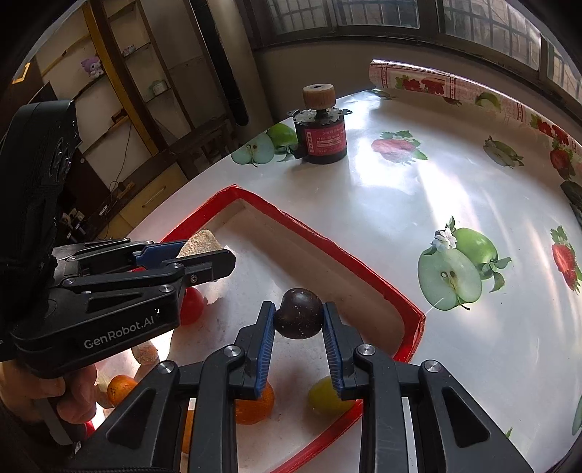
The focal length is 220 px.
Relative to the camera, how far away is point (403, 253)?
16.7 centimetres

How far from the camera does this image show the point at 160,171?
134.2 centimetres

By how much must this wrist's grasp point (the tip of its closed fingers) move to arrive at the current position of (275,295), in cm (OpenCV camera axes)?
(-1.7, -0.3, 3.7)

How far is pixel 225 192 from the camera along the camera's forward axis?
0.207m

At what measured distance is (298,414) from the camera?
0.115 m

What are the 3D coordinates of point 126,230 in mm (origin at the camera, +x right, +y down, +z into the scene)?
(-1293, -151, 1337)

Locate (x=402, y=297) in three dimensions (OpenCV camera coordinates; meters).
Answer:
(0.060, 0.027, 0.116)

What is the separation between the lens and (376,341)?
13.3cm

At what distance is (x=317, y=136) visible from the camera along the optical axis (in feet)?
0.727

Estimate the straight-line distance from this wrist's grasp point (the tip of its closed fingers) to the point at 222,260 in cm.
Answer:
6.1

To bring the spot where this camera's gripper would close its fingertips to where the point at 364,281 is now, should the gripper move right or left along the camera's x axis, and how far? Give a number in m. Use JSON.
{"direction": "right", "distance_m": 0.044}

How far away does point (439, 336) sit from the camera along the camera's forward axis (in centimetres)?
12.4

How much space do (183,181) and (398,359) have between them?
1.774m

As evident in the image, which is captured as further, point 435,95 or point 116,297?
point 435,95

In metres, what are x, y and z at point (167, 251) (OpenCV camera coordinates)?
(-0.095, 0.001, 0.145)

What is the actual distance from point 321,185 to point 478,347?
0.696 ft

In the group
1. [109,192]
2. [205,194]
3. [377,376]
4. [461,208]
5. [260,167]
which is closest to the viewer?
[377,376]

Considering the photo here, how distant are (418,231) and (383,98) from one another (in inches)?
12.81

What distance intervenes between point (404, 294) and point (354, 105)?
35.1cm

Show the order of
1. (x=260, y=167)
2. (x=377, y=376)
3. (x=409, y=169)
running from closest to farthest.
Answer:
1. (x=377, y=376)
2. (x=409, y=169)
3. (x=260, y=167)

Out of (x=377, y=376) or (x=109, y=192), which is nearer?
(x=377, y=376)

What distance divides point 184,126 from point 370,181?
191.1 cm

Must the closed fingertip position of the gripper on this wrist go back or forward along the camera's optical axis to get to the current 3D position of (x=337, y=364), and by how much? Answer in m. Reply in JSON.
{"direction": "back", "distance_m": 0.058}

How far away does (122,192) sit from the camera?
1.322 m

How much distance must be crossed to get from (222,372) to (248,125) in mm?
1936

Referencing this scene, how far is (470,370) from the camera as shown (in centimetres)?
10.3

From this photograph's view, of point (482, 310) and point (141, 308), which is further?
point (482, 310)
